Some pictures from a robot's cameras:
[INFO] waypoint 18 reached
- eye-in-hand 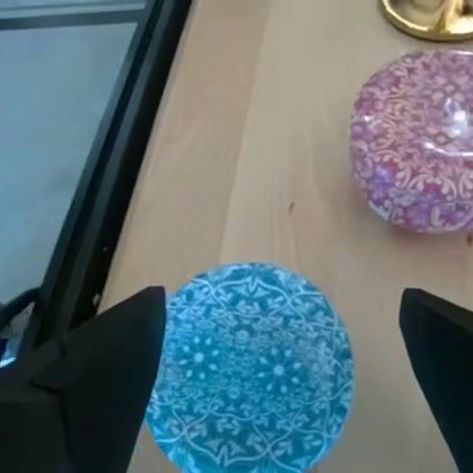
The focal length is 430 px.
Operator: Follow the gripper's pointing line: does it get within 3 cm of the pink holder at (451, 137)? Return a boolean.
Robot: false
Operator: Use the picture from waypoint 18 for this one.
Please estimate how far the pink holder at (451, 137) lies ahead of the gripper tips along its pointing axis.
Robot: 4.2 cm
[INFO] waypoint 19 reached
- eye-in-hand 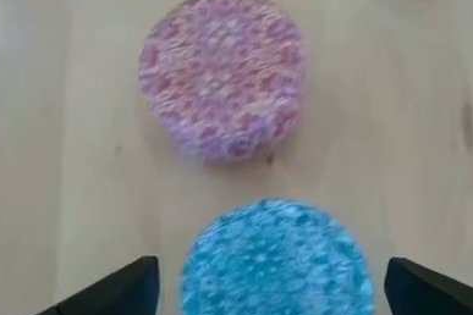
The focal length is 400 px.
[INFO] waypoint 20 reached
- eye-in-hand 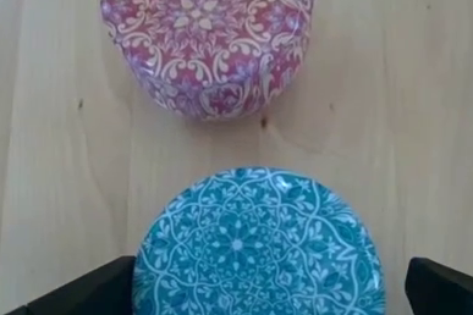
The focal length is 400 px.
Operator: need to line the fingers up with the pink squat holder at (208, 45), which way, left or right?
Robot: left
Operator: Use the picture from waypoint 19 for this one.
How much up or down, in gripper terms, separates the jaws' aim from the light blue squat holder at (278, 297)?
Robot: down by 0.5 cm
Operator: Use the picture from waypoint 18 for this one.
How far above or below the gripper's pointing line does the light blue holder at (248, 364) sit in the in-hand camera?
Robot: down by 1.6 cm
